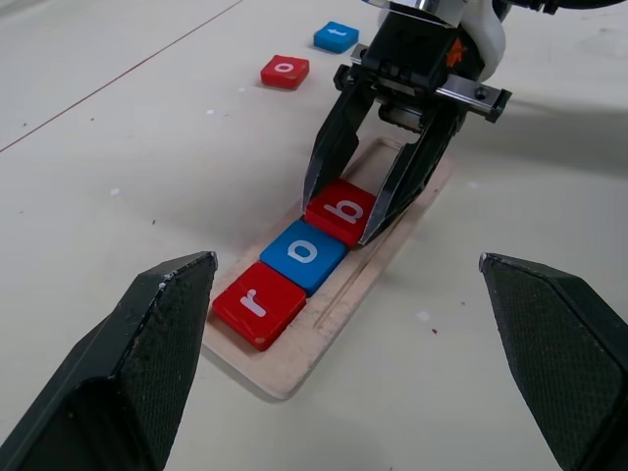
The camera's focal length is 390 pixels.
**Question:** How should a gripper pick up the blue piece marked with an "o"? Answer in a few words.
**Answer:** Gently, by its opposite sides.

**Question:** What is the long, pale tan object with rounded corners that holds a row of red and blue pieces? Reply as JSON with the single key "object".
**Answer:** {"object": "wooden tray"}

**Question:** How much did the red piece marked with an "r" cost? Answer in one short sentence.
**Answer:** I can't tell its price from the photo.

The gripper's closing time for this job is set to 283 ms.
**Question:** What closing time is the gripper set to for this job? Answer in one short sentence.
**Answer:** The gripper's closing time is set to 283 ms.

**Question:** What's the difference between how far pixel (x=77, y=128) is and how far pixel (x=187, y=284) is from the camera?
**Answer:** 165 millimetres

